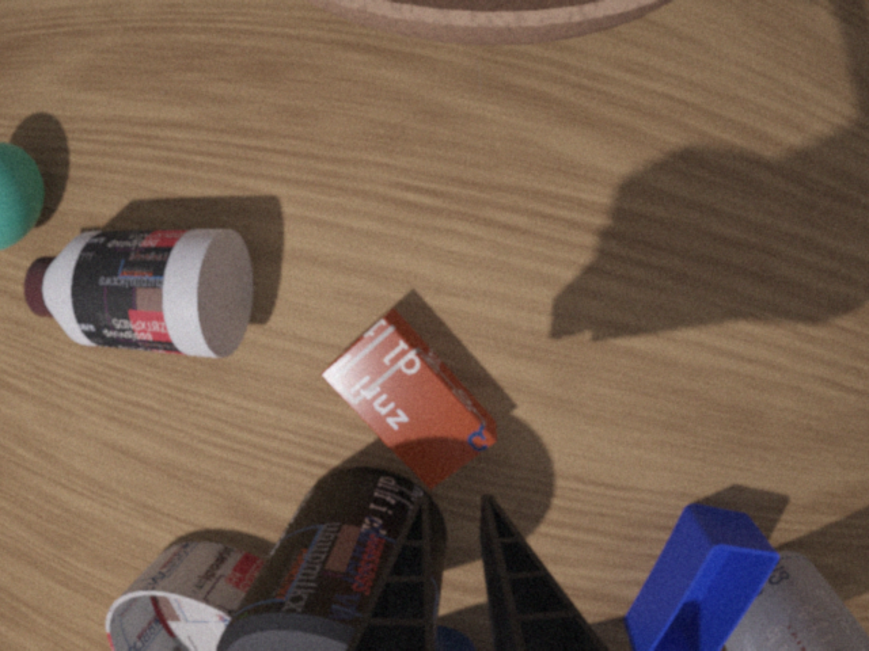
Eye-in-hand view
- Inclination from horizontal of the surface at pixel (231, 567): 88°
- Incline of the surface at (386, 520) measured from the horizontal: 90°
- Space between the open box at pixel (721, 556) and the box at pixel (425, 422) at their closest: 108 mm
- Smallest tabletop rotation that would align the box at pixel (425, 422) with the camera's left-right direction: 48°
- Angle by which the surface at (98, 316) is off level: 16°
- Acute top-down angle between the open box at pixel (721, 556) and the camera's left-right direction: 75°
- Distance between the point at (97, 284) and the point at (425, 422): 144 mm
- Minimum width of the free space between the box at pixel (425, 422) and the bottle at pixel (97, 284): 39 mm
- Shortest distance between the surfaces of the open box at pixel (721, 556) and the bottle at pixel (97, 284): 223 mm
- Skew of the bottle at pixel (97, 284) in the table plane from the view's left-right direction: 2°
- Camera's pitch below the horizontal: 77°
